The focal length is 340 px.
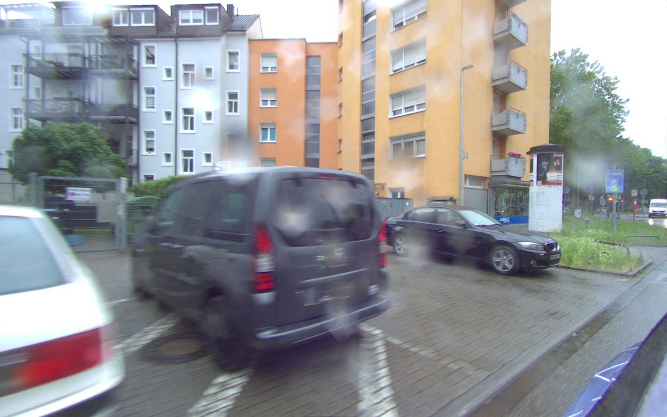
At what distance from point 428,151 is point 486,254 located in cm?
1381

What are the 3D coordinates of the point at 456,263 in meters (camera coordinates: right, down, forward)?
(3.05, 1.37, 8.27)

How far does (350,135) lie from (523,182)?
12097mm

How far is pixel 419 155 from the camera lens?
2150cm

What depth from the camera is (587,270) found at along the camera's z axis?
315 inches

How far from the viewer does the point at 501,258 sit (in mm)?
7443

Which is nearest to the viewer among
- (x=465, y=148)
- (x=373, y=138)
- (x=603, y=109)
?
(x=465, y=148)

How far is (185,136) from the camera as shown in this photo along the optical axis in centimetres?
2678

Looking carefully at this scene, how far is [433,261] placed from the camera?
28.5 ft

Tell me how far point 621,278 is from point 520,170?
16420 millimetres

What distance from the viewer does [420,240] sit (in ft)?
29.4

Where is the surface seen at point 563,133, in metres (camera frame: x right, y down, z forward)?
(22.13, -6.48, 32.57)

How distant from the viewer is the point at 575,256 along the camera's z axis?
8.71 metres

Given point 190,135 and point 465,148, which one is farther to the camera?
point 190,135

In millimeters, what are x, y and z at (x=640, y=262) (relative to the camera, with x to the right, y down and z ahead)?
(7574, 1356, 8375)

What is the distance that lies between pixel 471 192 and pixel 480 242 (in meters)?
13.3

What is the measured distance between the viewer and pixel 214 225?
3.26 m

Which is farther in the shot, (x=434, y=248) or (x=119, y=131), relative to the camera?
(x=119, y=131)

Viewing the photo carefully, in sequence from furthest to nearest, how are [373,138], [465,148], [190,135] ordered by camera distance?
[190,135]
[373,138]
[465,148]

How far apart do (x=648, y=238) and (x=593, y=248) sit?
7290 millimetres

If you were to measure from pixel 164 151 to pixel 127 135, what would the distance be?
4.50 metres

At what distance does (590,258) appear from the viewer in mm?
8287

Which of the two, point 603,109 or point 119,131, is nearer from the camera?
point 119,131
